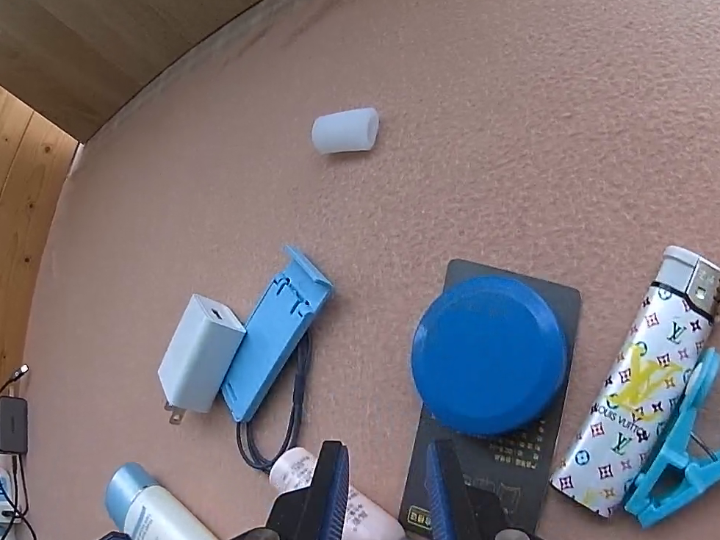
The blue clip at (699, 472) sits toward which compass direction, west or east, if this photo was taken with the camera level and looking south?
west
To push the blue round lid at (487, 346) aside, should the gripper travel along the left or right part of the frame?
right
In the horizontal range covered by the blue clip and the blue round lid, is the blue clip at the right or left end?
right
